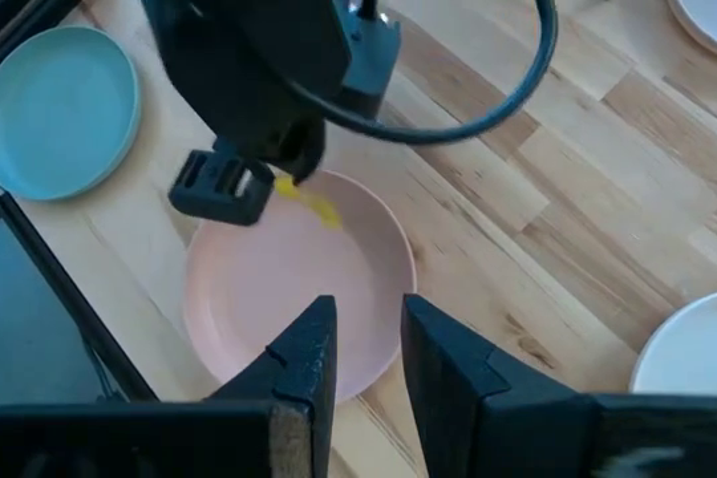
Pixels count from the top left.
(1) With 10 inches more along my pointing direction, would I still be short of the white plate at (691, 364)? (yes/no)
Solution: no
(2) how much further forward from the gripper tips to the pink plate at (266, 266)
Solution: For the fingertips to be even with the pink plate at (266, 266), the arm must advance 10.1 inches.
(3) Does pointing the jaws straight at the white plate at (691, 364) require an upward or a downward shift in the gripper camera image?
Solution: From the wrist cam's viewpoint, getting the tool on the white plate at (691, 364) means going down.
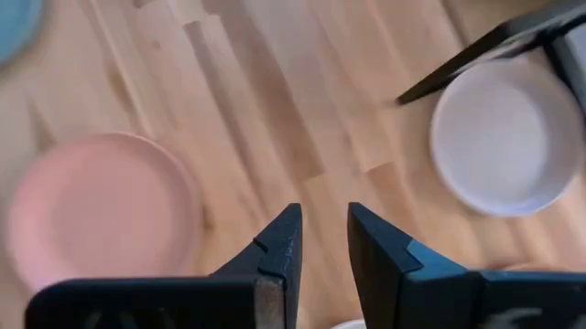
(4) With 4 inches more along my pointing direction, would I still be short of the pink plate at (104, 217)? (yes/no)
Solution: yes
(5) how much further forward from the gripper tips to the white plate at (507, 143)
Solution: For the fingertips to be even with the white plate at (507, 143), the arm must advance 10.3 inches.
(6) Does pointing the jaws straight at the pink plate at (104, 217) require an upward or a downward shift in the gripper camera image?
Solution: From the wrist cam's viewpoint, getting the tool on the pink plate at (104, 217) means going down.
